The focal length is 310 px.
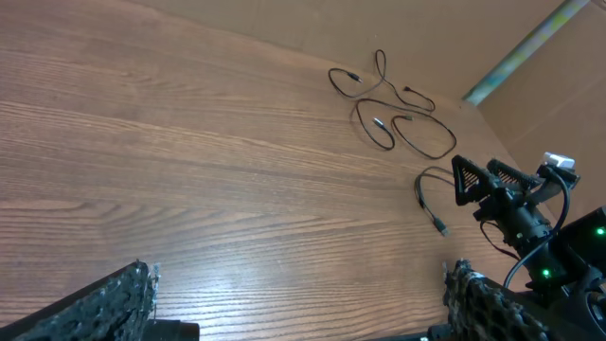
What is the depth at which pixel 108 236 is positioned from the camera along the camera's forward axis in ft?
1.296

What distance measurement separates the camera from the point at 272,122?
651 mm

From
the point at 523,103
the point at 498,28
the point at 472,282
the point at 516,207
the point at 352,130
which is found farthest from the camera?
the point at 523,103

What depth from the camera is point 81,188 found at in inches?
16.38

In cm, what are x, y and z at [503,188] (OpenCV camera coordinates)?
(28.4, 2.6, 43.6)

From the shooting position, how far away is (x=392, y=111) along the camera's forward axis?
0.886 meters

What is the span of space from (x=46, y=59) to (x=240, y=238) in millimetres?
451

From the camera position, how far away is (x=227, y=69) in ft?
2.287

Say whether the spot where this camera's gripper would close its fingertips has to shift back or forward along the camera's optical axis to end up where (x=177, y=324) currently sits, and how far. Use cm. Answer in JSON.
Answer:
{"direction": "forward", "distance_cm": 14.3}

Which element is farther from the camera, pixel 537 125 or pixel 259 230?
pixel 537 125

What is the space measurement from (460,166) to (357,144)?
0.902 feet

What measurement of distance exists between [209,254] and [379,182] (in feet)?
1.296

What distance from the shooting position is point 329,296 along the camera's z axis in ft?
1.544

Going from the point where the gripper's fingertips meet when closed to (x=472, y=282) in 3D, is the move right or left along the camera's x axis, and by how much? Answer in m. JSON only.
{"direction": "right", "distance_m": 0.048}

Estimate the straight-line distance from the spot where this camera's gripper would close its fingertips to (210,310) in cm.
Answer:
35.2

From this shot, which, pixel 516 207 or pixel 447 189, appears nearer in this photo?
pixel 516 207

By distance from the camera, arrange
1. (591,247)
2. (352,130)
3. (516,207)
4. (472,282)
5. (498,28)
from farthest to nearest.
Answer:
(498,28)
(352,130)
(516,207)
(591,247)
(472,282)

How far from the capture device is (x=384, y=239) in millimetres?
584

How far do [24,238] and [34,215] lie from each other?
3.0cm

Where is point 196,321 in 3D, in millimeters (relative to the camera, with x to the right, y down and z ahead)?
(-133, 186, 378)

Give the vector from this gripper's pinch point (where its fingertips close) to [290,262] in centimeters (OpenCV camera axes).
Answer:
(-2.0, 10.9, 38.2)

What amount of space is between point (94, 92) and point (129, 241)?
283 mm

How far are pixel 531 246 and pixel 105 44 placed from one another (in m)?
0.801

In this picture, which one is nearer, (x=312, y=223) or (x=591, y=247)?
(x=591, y=247)

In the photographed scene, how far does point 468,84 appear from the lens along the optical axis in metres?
1.089

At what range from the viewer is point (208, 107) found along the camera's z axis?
60.3cm

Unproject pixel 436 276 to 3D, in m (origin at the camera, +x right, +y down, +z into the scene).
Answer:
(0.251, 0.200, 0.581)
